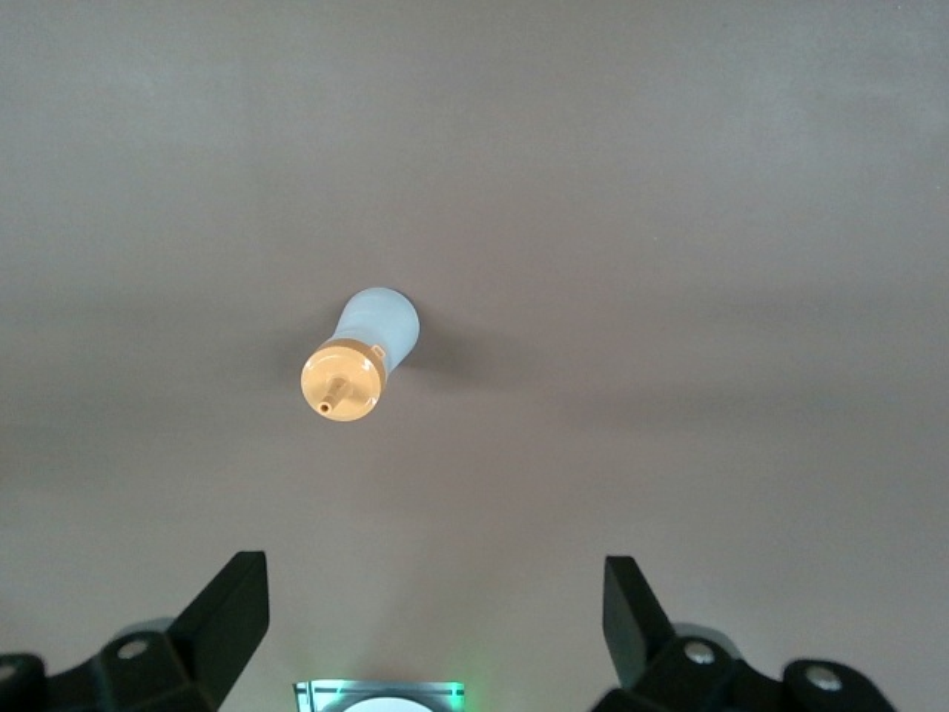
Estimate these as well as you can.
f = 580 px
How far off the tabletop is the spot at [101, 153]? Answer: 0 mm.
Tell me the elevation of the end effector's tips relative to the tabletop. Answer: 370 mm.
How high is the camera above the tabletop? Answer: 507 mm.
